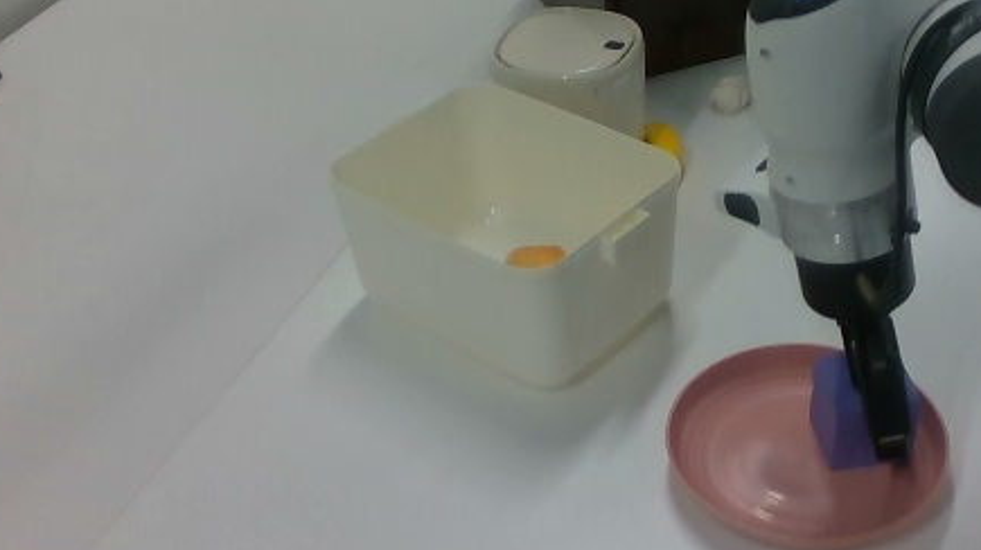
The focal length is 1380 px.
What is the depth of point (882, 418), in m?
0.891
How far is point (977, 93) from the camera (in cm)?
70.4
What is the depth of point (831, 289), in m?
0.862
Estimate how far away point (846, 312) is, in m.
0.870
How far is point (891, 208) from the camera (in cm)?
82.0
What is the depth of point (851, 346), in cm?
90.3
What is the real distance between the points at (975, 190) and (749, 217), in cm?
18.4
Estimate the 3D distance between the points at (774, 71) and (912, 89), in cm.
7.9
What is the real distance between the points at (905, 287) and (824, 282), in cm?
5.4
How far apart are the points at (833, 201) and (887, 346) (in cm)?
12.3
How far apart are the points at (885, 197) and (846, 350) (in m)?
0.134
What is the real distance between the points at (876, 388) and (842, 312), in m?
0.052
